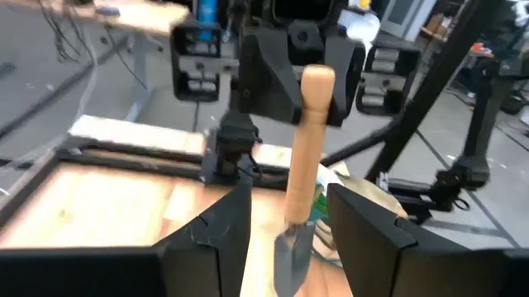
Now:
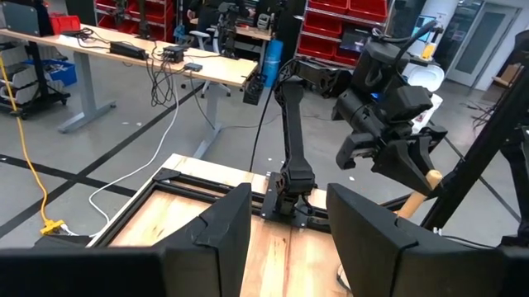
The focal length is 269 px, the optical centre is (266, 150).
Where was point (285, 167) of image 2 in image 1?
[225, 123]
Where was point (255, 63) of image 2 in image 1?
[186, 10]
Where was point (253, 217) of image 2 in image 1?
[192, 182]
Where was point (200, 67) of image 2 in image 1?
[116, 10]
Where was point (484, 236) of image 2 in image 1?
[413, 174]
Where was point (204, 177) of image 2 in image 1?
[126, 142]
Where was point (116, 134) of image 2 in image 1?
[20, 101]
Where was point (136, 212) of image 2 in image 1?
[34, 194]
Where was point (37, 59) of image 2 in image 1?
out of view
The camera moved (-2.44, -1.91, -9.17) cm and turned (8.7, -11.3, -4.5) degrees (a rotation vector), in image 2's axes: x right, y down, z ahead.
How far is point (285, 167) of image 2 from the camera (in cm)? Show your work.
In image 1: (225, 123)
Lens distortion: small
Corrected for the turn = (225, 123) rotated by (-8.7, 11.3, 4.5) degrees = (279, 163)
Parallax in x = 279 − 285 = -6 px, too small to triangulate
Depth by eye ≈ 66.9 cm
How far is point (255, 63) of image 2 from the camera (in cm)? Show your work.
In image 1: (186, 10)
Lens distortion: small
Corrected for the turn = (186, 10) rotated by (-8.7, 11.3, 4.5) degrees = (253, 59)
Parallax in y = 59 − 63 = -4 px, too small to triangulate
Depth by eye ≈ 240.7 cm
